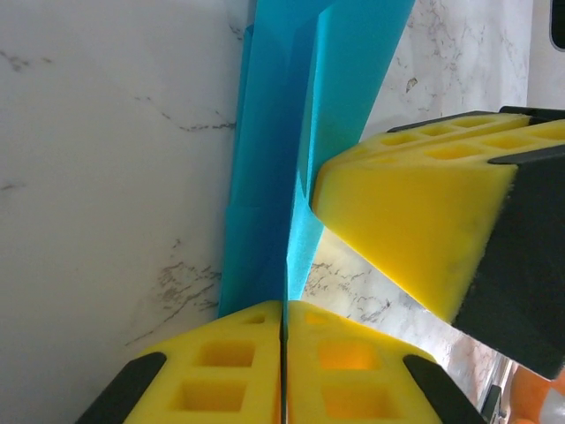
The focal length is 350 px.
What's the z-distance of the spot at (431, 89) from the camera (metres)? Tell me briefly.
Seen from the camera, the spot at (431, 89) lies at a depth of 0.187 m.
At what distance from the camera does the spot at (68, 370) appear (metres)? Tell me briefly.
The range from the camera to the spot at (68, 370) is 0.061 m.
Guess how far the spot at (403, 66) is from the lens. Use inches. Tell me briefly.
The spot at (403, 66) has a depth from the camera of 6.2 in.
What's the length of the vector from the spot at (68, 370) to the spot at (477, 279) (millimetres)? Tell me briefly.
Measured in 3D, the distance from the spot at (68, 370) to the spot at (477, 279) is 79 mm.
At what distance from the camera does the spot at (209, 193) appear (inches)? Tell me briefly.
From the viewpoint of this photo, the spot at (209, 193) is 3.2 in away.
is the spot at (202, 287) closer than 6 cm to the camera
No
